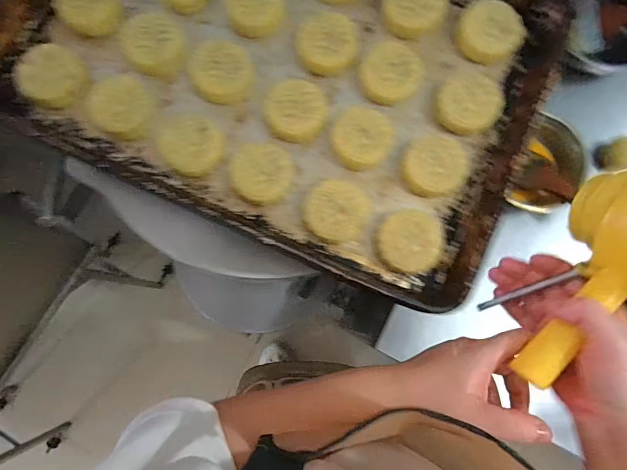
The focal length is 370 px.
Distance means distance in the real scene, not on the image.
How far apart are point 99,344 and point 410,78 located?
4.900 ft

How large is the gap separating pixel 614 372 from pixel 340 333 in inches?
39.34

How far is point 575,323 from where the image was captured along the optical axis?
282mm

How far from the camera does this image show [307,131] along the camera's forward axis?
0.427m

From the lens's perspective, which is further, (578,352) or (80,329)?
(80,329)

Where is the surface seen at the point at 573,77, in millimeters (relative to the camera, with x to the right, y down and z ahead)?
(492, -298, 729)

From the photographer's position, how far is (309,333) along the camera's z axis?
1.218m

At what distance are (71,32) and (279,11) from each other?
0.799 ft

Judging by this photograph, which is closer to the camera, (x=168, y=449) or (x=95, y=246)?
(x=168, y=449)

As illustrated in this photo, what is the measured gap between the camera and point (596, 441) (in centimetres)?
28.6

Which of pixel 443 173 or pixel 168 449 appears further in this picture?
pixel 443 173

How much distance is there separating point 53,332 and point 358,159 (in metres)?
1.397

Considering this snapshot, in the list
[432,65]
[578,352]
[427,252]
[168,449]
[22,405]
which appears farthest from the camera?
[22,405]

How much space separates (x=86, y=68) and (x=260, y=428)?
436 mm

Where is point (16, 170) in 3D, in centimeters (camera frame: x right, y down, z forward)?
(-71.1, -15.4, 86.2)

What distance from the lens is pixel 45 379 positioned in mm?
1274

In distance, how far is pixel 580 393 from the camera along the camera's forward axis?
0.293 meters

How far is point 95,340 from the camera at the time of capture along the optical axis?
1405 millimetres

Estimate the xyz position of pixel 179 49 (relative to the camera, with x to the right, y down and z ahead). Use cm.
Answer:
(-15.7, -21.6, 43.4)

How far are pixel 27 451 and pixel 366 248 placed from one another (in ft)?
4.413

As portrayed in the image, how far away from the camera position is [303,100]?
421 millimetres

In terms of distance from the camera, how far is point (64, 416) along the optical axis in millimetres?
1331

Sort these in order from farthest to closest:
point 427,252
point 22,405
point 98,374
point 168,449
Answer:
point 98,374 → point 22,405 → point 427,252 → point 168,449
